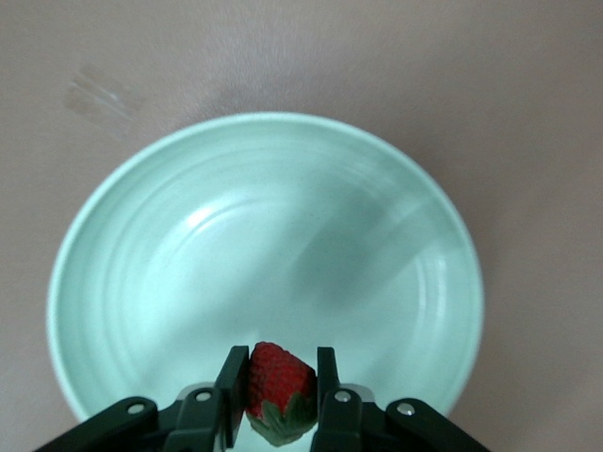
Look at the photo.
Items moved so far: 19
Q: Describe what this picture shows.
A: A black two-fingered gripper holds a red strawberry with green leaves near a pale mint-green plate on a beige-brown surface.
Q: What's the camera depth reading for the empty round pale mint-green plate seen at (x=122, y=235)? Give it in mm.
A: 166 mm
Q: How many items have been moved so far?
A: 19 items have been moved so far.
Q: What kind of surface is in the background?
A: A plain beige-brown surface
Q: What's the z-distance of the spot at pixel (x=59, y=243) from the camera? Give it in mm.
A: 176 mm
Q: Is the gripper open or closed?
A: Closed on an object
